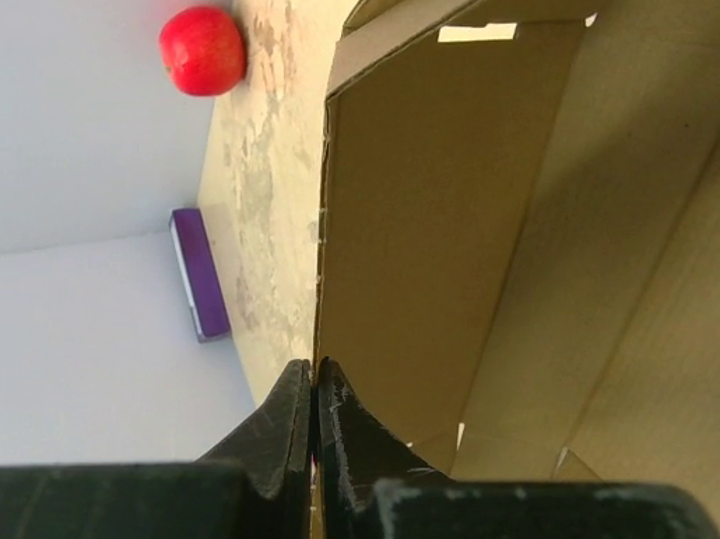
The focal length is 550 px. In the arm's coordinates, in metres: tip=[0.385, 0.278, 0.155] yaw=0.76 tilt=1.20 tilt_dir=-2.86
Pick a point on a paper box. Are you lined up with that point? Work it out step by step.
Paper box: at (422, 217)
Going straight down, the gripper lands at: (643, 298)
Error right in the image ≈ -0.023 m
Error up in the image ≈ 0.033 m
Image right, in the arm's axes = (cos(yaw), sin(yaw)) = (cos(0.76), sin(0.76)) = (0.725, 0.689)
Image up, in the arm's axes = (-sin(yaw), cos(yaw)) = (-0.689, 0.725)
Move = error right × image right + error up × image up = -0.023 × (0.725, 0.689) + 0.033 × (-0.689, 0.725) = (-0.039, 0.008) m
New position = tip + move = (0.385, 0.278) + (-0.039, 0.008) = (0.346, 0.286) m
Length of the move = √((-0.039)² + 0.008²) = 0.040 m
Lined up (within 0.02 m)? 0.040 ≥ 0.02, so no
